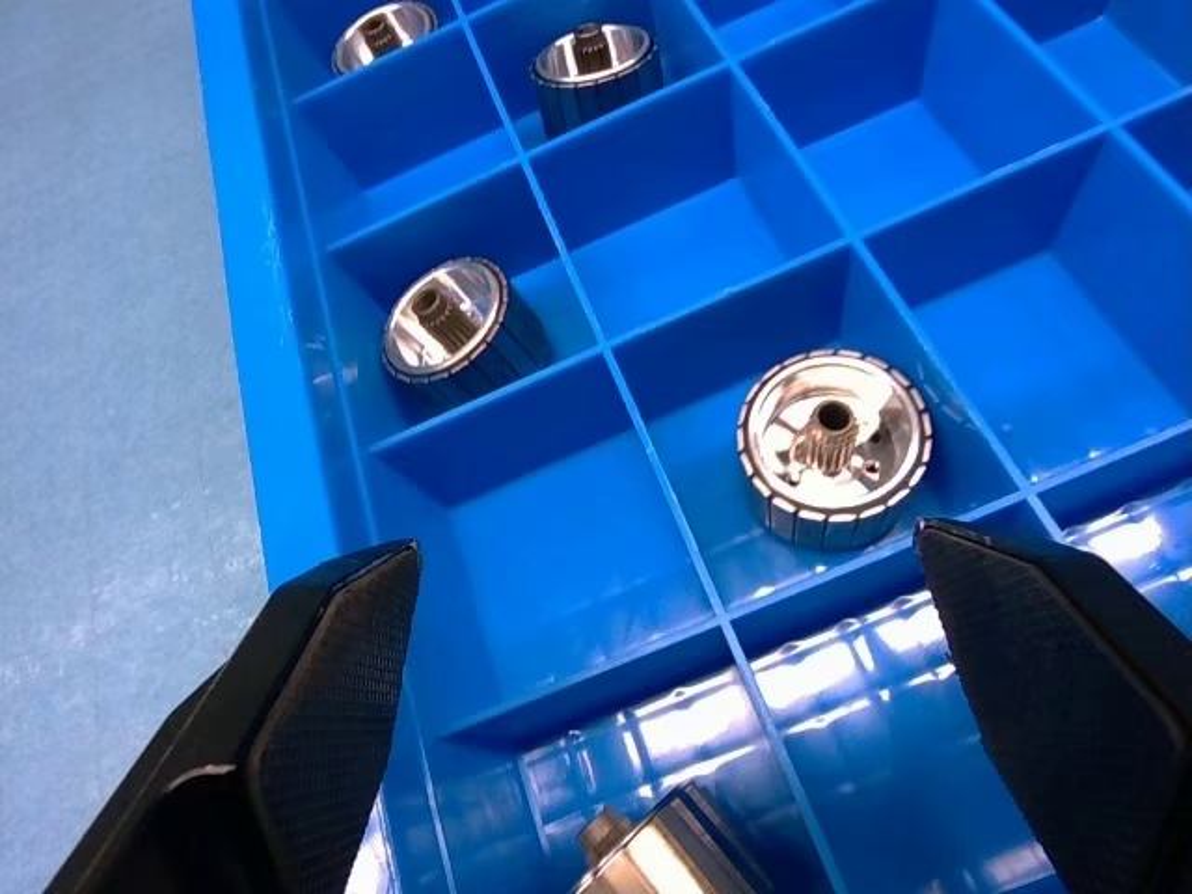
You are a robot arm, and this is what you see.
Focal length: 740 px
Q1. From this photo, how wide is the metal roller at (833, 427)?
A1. 3.5 centimeters

